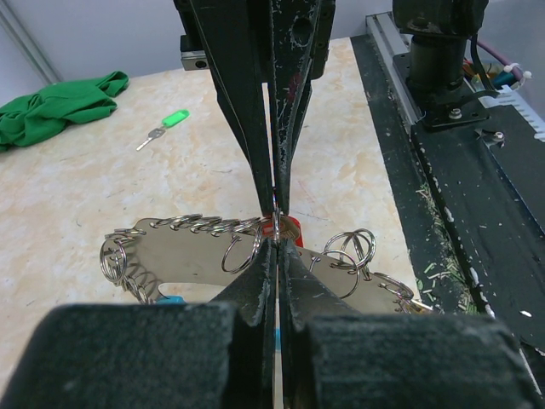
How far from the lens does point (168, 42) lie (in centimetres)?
70.5

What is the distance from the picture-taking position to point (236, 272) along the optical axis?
0.535 ft

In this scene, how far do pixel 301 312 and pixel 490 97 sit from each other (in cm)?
43.2

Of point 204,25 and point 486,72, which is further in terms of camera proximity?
point 486,72

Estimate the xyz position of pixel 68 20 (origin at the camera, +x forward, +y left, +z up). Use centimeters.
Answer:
(68.6, 43.5, 38.6)

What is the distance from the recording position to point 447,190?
314 mm

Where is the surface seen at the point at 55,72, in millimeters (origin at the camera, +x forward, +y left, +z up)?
(773, 520, 312)

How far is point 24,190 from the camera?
0.471 m

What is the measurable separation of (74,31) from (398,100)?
68.7 centimetres

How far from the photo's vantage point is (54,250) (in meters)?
0.369

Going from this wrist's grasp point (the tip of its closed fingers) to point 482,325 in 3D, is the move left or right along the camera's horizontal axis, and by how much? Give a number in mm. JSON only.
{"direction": "right", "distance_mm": 20}

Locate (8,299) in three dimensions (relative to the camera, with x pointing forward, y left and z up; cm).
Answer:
(33.2, 27.1, -9.5)

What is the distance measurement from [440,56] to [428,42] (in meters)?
0.022

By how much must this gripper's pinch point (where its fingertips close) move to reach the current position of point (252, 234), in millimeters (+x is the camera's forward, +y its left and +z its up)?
(1, 12, 6)

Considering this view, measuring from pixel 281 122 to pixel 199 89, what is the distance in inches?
19.66

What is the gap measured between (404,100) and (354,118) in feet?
0.226

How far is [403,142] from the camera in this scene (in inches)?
15.93

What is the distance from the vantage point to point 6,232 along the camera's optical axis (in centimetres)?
41.1

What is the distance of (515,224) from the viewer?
0.899 ft

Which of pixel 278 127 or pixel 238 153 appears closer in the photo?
pixel 278 127

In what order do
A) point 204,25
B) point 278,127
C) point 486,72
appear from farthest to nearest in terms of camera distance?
point 486,72 > point 278,127 > point 204,25

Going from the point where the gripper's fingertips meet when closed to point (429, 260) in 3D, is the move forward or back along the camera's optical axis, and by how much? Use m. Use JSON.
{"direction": "forward", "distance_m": 0.139}

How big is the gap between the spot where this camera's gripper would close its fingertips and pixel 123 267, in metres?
0.083

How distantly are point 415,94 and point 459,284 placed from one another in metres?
0.257

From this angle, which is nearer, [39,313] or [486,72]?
[39,313]

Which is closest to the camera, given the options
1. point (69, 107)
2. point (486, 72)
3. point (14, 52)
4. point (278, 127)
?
point (278, 127)

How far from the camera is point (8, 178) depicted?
504 millimetres
